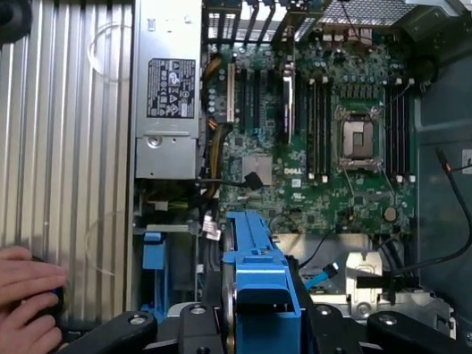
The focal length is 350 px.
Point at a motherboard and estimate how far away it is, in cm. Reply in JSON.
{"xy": [317, 110], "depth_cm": 53.4}
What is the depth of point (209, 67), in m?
0.467
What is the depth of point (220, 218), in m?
0.522
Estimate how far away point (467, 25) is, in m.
0.419
